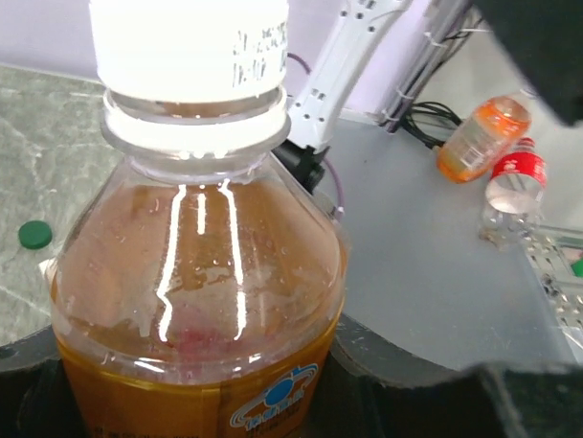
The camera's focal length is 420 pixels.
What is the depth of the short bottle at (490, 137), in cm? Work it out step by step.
Actual size ≈ 8.3 cm
Opposite edges: (470, 116), (503, 150)
Apparent size = √((503 - 470)² + (150 - 116)²) = 47 px
Depth = focal length · actual size / apparent size = 420 · 8.3 / 47 = 74.2 cm
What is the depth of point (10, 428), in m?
0.06
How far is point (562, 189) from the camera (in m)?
0.93
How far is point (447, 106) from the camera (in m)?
0.95
